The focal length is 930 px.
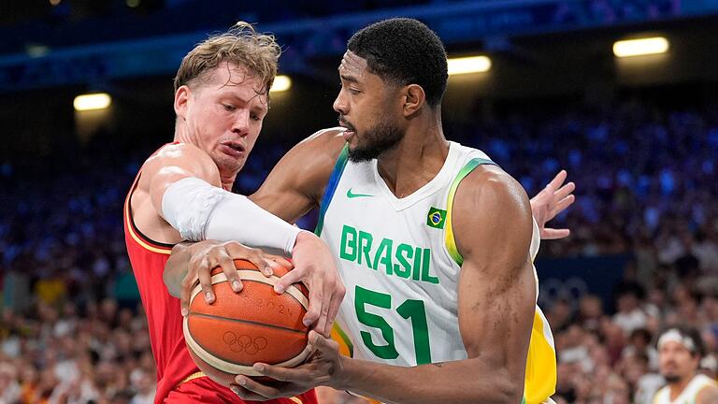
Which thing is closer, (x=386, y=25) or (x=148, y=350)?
(x=386, y=25)

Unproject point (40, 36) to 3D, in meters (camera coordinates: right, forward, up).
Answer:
(-6.57, 19.28, 3.41)

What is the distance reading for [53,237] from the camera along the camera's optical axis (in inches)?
669

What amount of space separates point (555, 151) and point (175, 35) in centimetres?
738

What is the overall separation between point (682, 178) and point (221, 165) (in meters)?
9.76

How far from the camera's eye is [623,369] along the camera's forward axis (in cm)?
751

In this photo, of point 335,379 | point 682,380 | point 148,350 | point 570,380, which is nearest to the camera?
point 335,379

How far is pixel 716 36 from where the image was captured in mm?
15508

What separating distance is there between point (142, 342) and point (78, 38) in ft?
32.7

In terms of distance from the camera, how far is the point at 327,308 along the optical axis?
2.36m

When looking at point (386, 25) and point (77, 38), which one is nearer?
point (386, 25)

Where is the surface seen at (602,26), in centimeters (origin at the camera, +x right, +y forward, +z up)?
(365, 1401, 263)

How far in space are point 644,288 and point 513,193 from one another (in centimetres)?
739

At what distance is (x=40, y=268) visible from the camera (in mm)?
15250

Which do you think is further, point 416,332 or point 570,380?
point 570,380

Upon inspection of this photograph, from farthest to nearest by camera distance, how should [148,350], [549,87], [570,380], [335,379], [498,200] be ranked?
[549,87] > [148,350] > [570,380] > [498,200] > [335,379]

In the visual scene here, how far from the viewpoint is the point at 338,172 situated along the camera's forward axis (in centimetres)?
327

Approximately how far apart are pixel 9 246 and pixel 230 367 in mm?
16301

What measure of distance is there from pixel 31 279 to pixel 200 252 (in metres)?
13.5

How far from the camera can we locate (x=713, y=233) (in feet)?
32.9

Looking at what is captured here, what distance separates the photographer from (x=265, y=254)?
2.40 meters

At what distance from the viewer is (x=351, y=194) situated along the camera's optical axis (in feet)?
10.5

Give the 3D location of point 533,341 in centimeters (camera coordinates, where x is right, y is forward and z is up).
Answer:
(63, 337, -50)
